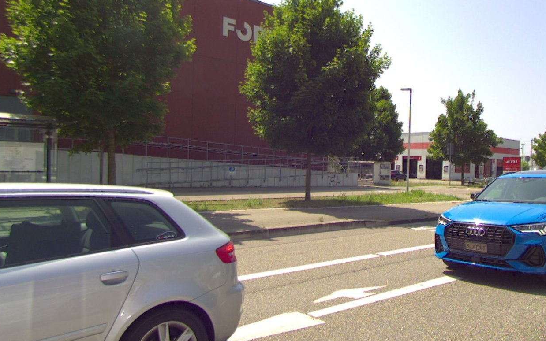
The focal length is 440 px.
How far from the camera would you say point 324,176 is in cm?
2928

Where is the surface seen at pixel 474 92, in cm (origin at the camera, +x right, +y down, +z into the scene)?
(1797, -670, 3753)

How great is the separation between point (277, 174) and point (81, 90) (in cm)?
1828

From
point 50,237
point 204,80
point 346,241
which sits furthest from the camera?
point 204,80

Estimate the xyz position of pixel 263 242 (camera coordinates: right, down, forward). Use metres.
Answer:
(-0.21, 1.54, 9.84)

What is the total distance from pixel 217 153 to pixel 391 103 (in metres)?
21.5

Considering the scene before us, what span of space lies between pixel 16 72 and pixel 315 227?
828cm

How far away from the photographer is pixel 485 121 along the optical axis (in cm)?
3796

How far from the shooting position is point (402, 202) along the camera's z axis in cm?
1847

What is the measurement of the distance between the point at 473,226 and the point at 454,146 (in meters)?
32.1

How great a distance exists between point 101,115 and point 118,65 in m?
1.87

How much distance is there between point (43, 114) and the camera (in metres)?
13.1

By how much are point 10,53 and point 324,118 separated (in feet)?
30.5

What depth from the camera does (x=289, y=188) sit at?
25209 mm

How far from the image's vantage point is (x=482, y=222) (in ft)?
19.6

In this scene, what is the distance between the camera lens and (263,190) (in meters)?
23.1

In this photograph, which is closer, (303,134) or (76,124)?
(76,124)

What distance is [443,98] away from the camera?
38.5 m

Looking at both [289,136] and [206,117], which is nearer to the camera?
[289,136]

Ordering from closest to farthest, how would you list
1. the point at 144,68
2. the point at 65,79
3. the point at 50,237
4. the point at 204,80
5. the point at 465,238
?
1. the point at 50,237
2. the point at 465,238
3. the point at 65,79
4. the point at 144,68
5. the point at 204,80

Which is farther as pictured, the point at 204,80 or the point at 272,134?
the point at 204,80

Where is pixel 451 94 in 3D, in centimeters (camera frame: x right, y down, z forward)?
(1661, -679, 3947)

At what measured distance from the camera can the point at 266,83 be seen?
641 inches
